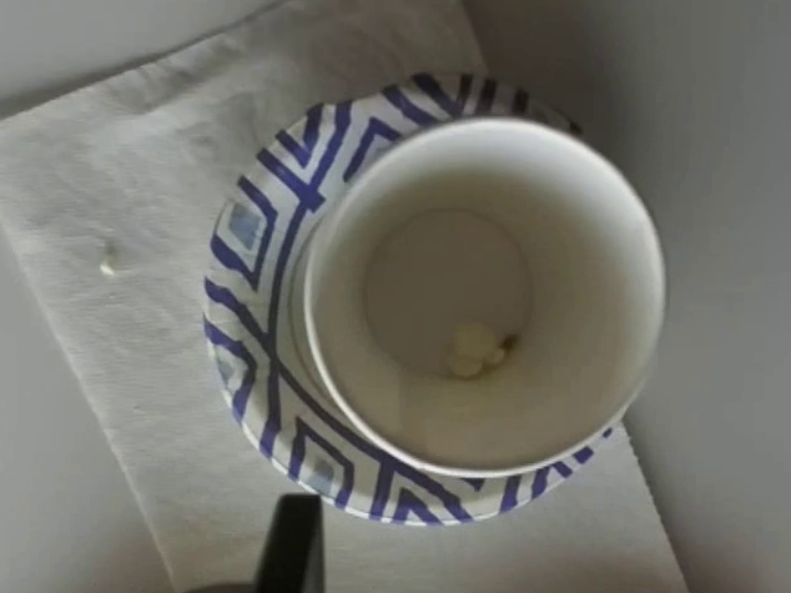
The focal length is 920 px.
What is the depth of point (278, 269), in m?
0.308
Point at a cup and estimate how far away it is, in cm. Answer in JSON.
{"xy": [480, 261], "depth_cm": 32.4}
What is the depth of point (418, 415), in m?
0.277
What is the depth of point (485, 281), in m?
0.325
